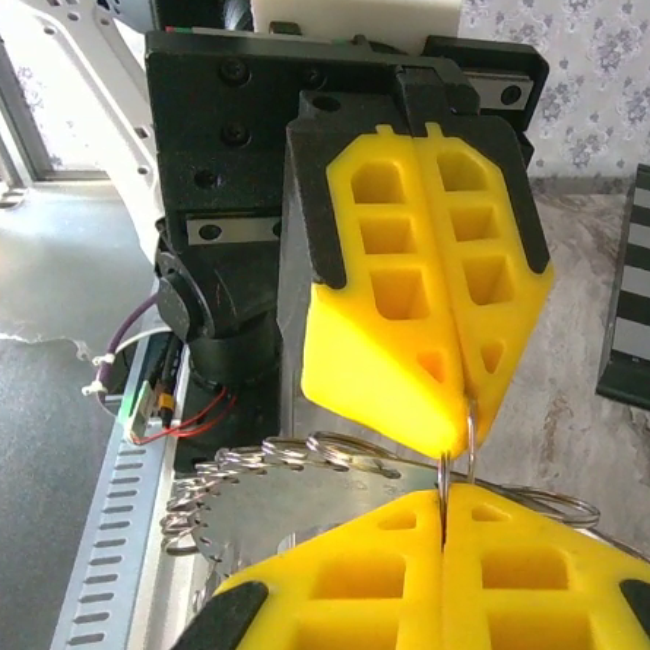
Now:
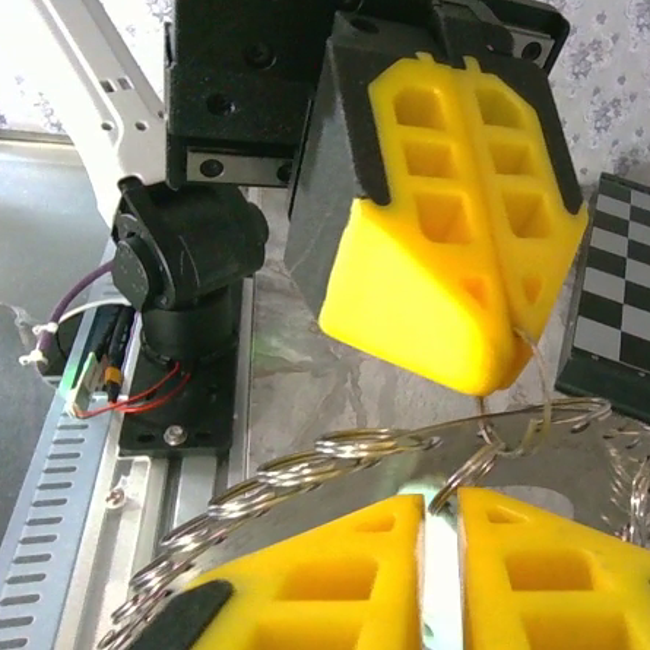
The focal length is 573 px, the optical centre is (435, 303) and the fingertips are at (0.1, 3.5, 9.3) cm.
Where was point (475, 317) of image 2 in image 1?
[432, 392]
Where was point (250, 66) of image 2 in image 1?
[228, 145]
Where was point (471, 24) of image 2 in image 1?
[433, 87]
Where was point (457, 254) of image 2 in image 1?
[414, 330]
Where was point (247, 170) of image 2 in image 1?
[244, 230]
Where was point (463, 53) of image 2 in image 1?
[425, 119]
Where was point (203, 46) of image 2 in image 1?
[182, 133]
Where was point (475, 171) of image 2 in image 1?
[434, 242]
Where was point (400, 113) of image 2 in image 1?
[359, 191]
